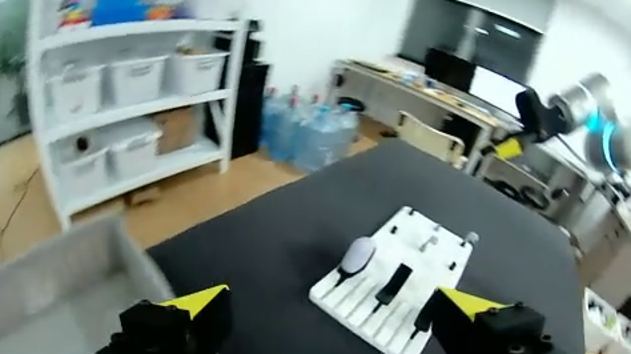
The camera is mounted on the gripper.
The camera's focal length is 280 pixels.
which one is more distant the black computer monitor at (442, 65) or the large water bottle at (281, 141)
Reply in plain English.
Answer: It's the black computer monitor.
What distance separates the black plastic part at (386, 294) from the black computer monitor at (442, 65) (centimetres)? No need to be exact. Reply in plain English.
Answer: Looks like 276 centimetres.
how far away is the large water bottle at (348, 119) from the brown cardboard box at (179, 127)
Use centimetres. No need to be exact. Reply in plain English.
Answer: 122 centimetres or so.
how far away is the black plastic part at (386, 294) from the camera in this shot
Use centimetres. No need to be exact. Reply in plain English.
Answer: It's roughly 32 centimetres from the lens.
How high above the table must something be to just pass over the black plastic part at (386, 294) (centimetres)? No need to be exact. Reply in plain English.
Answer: Its top is 4 centimetres up.
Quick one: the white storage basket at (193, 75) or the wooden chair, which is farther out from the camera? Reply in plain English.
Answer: The wooden chair is more distant.
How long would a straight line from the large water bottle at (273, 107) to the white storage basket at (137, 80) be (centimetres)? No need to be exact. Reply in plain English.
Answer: Roughly 108 centimetres in a straight line.
